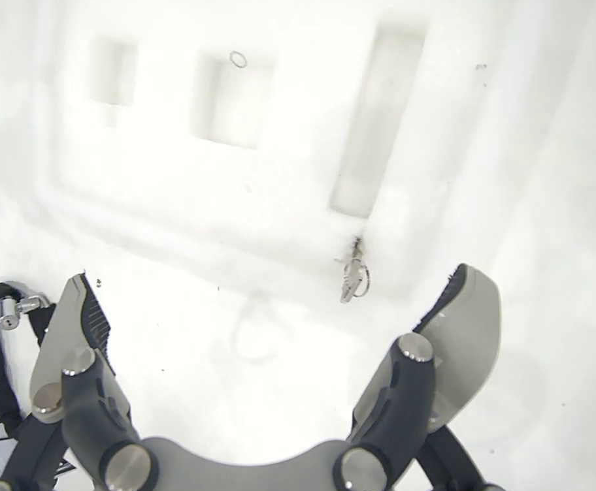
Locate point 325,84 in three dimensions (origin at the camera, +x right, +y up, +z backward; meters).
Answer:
(0.014, 0.086, -0.170)

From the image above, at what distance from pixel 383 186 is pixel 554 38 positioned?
10.0 cm

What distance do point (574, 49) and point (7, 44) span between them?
436 millimetres

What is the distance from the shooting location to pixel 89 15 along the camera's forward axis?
19.4cm

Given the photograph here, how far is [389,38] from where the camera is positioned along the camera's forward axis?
0.517ft

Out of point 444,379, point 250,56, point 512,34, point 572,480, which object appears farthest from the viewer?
point 572,480

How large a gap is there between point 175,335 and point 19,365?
0.275 meters

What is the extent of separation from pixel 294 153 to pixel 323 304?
0.352 feet

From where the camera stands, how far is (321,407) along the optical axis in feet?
0.798

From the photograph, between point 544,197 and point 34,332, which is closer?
point 544,197

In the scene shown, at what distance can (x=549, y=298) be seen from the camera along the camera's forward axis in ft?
0.622

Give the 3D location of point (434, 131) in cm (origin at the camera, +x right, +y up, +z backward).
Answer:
(6.7, 5.7, -16.2)

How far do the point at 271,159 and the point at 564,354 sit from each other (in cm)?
21.1

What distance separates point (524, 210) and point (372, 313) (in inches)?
4.18

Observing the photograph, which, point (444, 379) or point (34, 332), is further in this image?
point (34, 332)

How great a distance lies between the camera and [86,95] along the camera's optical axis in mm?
207

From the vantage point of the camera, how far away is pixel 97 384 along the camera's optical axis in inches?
2.85

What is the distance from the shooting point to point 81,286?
9.9 cm

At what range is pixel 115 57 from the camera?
19.7cm

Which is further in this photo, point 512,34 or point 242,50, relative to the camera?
point 242,50

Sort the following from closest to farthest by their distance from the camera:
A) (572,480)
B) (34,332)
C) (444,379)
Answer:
(444,379) → (572,480) → (34,332)

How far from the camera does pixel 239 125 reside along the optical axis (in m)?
0.187

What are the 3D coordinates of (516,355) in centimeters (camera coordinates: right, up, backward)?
(13.5, -6.8, -20.0)
